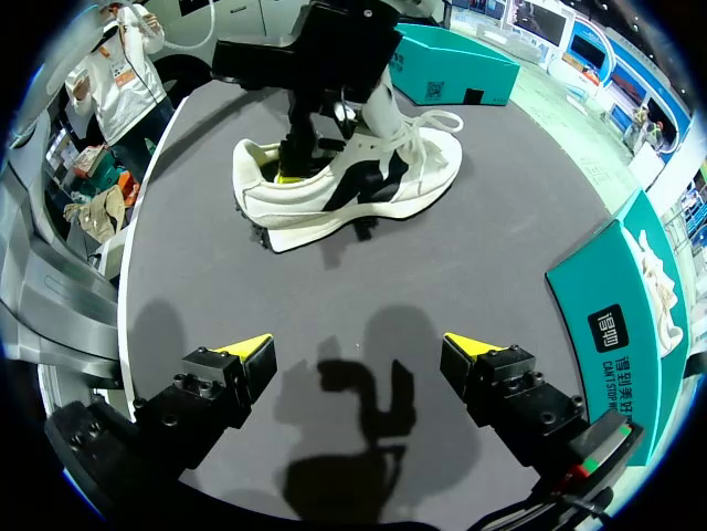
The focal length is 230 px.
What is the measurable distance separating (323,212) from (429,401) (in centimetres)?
21.8

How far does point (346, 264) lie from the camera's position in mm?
257

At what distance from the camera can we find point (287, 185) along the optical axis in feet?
0.64

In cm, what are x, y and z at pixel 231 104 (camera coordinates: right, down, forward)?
(-33.6, -39.6, 45.8)

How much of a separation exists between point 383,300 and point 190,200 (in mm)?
343

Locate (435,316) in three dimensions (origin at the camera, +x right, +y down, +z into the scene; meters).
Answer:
(0.080, 0.065, 0.229)

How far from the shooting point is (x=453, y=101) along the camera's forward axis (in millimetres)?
411

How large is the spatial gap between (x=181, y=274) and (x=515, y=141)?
25.30 inches

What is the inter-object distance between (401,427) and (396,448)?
0.99 inches

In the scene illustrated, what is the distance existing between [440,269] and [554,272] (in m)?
0.17

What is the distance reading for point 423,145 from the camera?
246 mm

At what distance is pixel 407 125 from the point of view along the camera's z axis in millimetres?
220

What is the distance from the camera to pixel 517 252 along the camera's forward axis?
25.9cm

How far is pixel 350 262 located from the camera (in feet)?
0.85

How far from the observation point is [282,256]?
0.863 ft

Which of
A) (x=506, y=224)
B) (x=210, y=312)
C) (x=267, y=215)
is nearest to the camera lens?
(x=267, y=215)

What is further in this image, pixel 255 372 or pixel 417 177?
pixel 417 177

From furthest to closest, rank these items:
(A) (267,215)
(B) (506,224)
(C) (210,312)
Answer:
(B) (506,224)
(C) (210,312)
(A) (267,215)

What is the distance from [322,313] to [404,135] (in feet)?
0.66

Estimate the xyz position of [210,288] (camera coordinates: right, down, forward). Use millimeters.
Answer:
(-183, 41, 246)

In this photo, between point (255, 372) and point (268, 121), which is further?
point (268, 121)

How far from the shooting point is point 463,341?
0.10 m

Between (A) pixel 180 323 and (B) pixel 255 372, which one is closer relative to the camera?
(B) pixel 255 372
